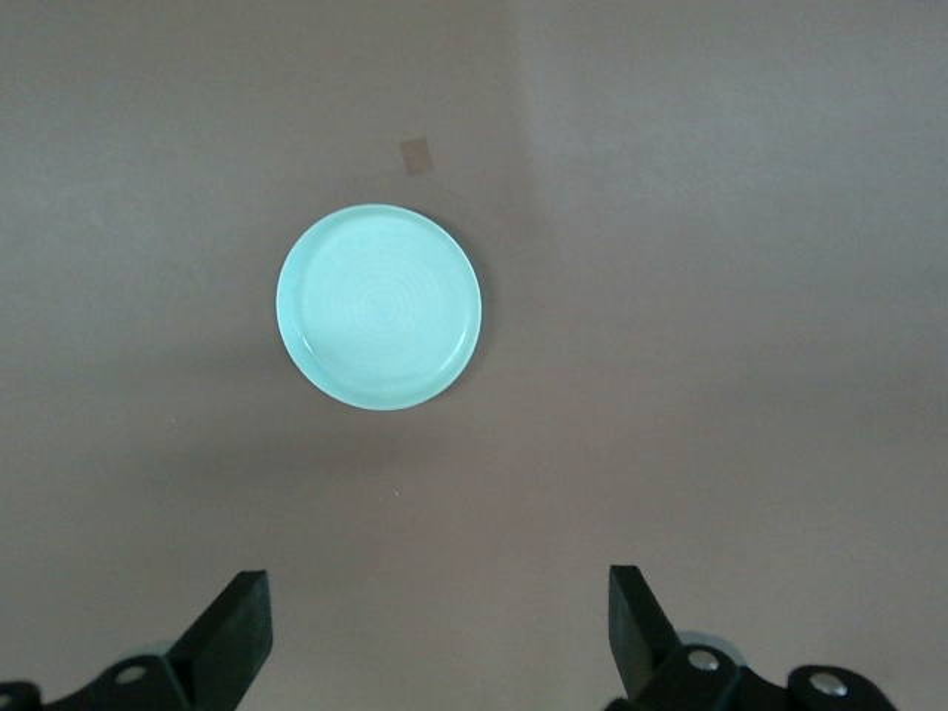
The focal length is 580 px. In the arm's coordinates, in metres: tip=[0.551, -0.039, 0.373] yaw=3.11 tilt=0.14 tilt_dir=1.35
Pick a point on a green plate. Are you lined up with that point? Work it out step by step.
Green plate: pixel (381, 307)
Where the gripper would land: (477, 339)
Error right in the picture: about -0.088 m
Error up in the picture: about 0.031 m
Picture right, in the arm's axes = (cos(yaw), sin(yaw)) = (cos(3.11), sin(3.11)) = (-1.000, 0.032)
Picture up, in the arm's axes = (-sin(yaw), cos(yaw)) = (-0.032, -1.000)
Move = error right * picture right + error up * picture up = -0.088 * (-1.000, 0.032) + 0.031 * (-0.032, -1.000) = (0.087, -0.034) m
New position = tip + move = (0.551, -0.039) + (0.087, -0.034) = (0.638, -0.073) m
Length of the move = sqrt(0.087^2 + (-0.034)^2) = 0.093 m
Lined up (within 0.02 m)? 0.093 >= 0.02, so no
